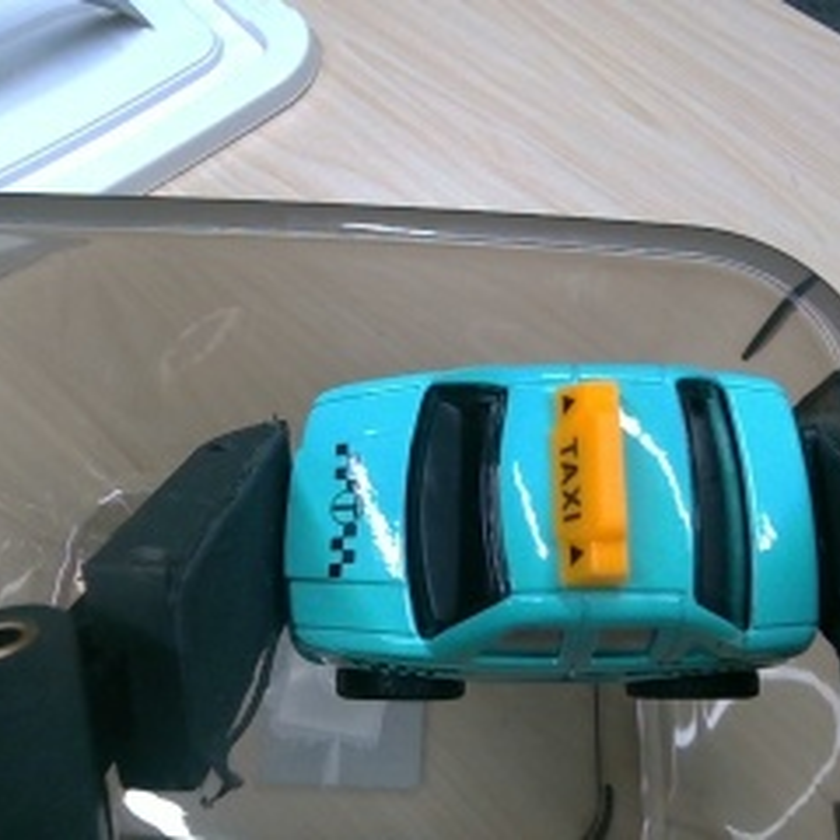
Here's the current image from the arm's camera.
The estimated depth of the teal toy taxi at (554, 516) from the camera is 7.9 cm.
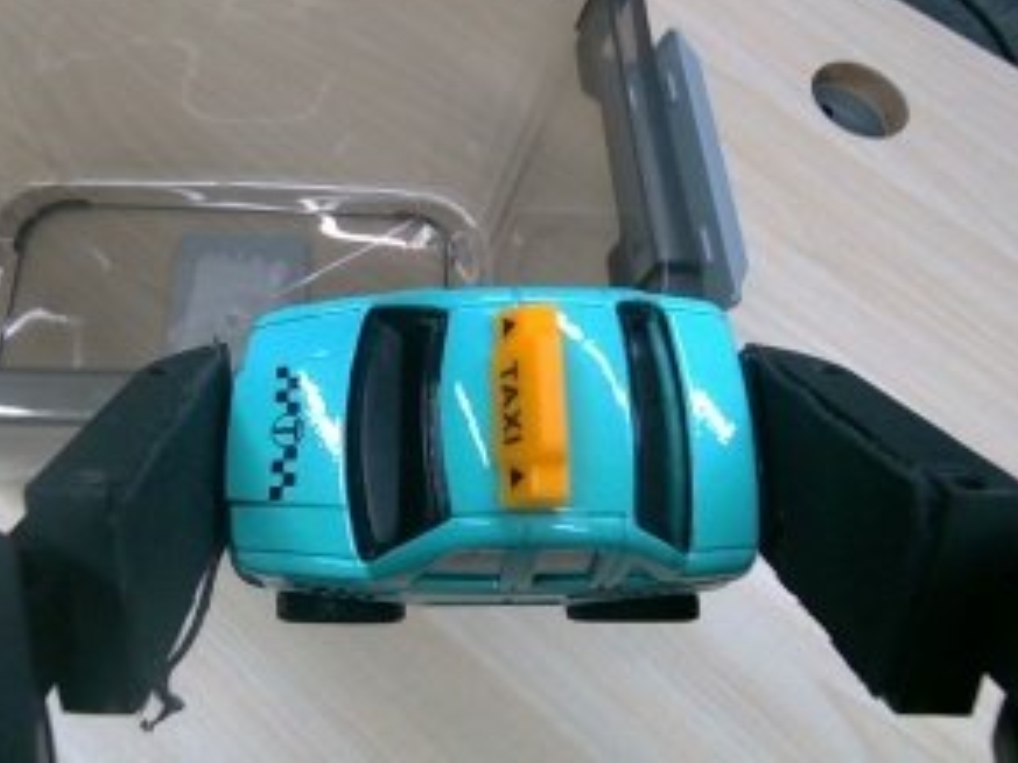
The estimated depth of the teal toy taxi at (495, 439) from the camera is 7.9 cm.
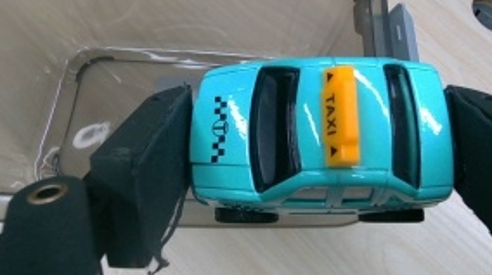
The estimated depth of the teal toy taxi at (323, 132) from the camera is 7.9 cm.
